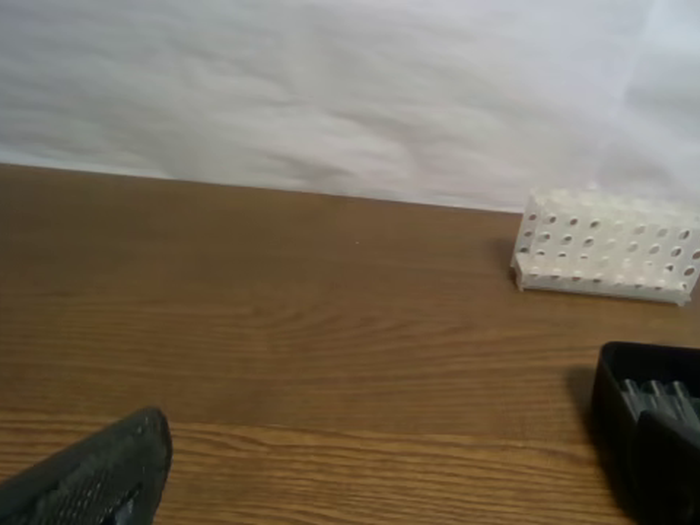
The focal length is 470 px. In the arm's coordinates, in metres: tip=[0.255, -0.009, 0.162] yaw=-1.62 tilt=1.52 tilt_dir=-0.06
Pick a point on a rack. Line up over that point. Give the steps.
Rack: at (613, 247)
Going straight down, the gripper lands: below the image
Gap right in the image ≈ 0.215 m
Gap up in the image ≈ 0.349 m
Image right, in the arm's axes = (cos(yaw), sin(yaw)) = (cos(-1.62), sin(-1.62)) = (-0.049, -0.999)
Image up, in the arm's axes = (-sin(yaw), cos(yaw)) = (0.999, -0.049)
Move = gap right · image right + gap up · image up = 0.215 · (-0.049, -0.999) + 0.349 · (0.999, -0.049) = (0.338, -0.232) m
Goal = tip + move = (0.255, -0.009) + (0.338, -0.232) = (0.593, -0.241) m
Length of the move = √(0.338² + (-0.232)²) = 0.410 m
Lined up before moving (within 0.02 m)? 0.410 ≥ 0.02, so no
